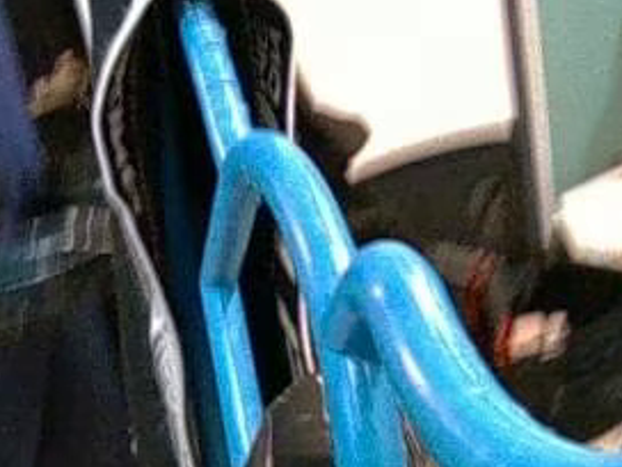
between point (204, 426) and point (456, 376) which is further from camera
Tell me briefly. Farther: point (204, 426)
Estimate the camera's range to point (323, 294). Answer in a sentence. Its depth is about 7.8 cm.
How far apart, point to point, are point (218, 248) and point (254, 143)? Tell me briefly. approx 2.6 cm
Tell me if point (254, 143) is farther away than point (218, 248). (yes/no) No
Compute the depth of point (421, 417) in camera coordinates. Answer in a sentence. It's roughly 5.9 cm from the lens.
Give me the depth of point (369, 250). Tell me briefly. 6.9 cm.
